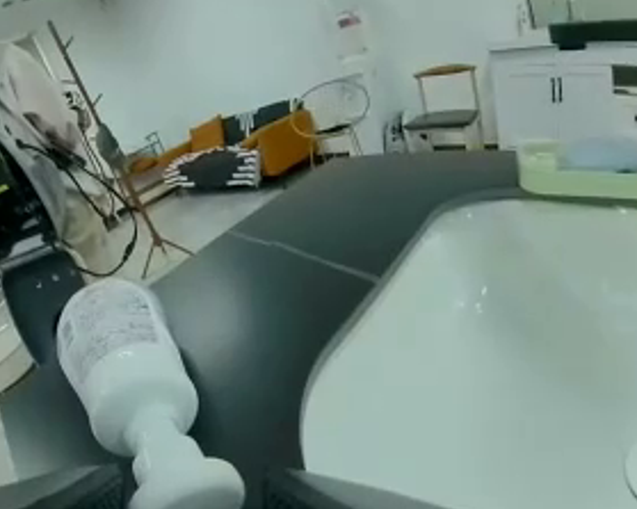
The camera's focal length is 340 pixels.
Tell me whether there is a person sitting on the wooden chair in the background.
No, it's empty.

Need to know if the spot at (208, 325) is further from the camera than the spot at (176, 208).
No.

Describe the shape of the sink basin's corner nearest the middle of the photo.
The corner of the basin is rounded.

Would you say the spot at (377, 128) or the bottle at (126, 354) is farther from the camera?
The spot at (377, 128).

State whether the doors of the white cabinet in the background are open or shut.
The white cabinet's doors are shut.

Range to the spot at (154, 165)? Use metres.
3.71 metres.

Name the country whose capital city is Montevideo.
Uruguay

